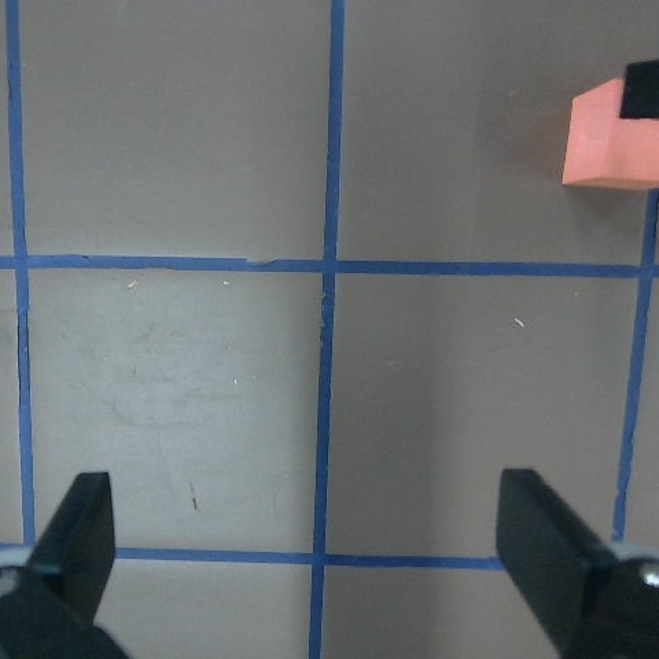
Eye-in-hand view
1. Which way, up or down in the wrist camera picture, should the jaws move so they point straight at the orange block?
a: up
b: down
a
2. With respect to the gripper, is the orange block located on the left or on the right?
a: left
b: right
b
